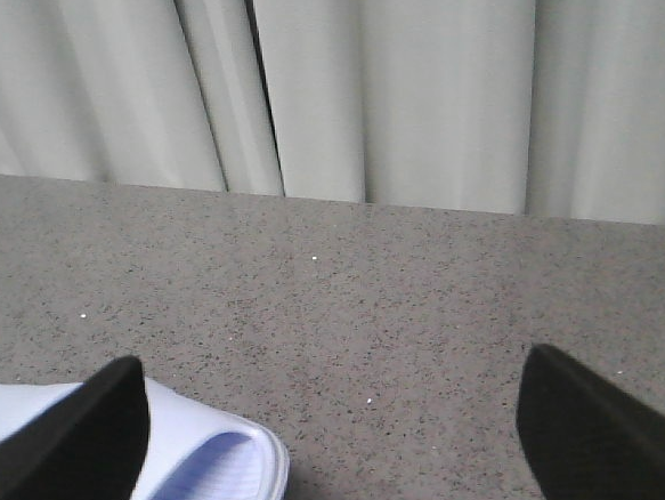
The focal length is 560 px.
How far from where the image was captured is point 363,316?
0.469 m

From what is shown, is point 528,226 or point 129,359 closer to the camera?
point 129,359

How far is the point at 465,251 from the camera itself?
1.741 feet

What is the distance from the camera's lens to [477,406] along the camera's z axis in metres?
0.386

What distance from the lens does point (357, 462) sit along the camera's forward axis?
0.358 meters

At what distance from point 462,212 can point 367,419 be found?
0.279 metres

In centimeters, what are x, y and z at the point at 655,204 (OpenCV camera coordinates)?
(30.7, -4.3, 53.3)

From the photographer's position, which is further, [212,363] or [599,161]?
[599,161]

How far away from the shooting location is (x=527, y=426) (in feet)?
0.373

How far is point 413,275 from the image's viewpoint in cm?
50.8

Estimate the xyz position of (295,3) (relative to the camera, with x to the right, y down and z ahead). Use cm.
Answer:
(-3.3, -22.6, 51.2)

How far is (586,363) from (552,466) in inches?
13.39

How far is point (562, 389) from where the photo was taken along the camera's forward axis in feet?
0.320

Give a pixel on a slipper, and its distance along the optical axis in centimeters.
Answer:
(212, 476), 27.2 centimeters

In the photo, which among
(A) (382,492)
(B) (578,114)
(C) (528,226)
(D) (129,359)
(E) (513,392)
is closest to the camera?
(D) (129,359)

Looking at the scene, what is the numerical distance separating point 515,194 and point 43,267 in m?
0.481

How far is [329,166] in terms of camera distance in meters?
0.605

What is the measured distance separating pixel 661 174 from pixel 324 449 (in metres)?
0.394
